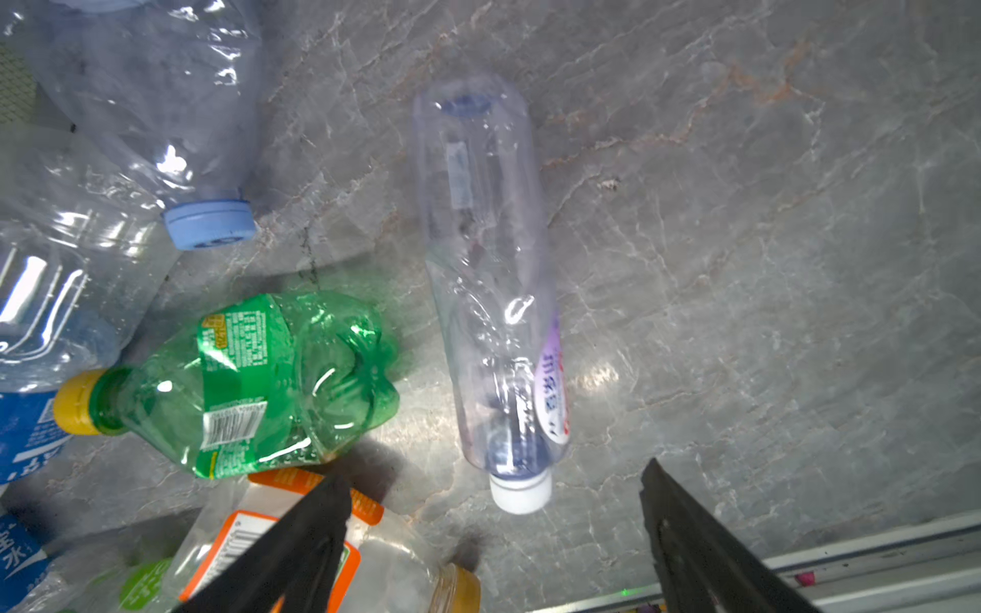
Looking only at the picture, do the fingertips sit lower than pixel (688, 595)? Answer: No.
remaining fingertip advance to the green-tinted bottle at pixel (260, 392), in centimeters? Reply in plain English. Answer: Depth-wise, along the approach, the green-tinted bottle at pixel (260, 392) lies in front of the fingers by 8 cm.
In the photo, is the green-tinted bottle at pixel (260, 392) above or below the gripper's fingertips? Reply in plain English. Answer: In the photo, the green-tinted bottle at pixel (260, 392) is above the gripper's fingertips.
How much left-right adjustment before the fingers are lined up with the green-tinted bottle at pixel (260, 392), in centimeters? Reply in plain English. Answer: In the left-right direction, the green-tinted bottle at pixel (260, 392) is displaced from the claw by 12 cm left.
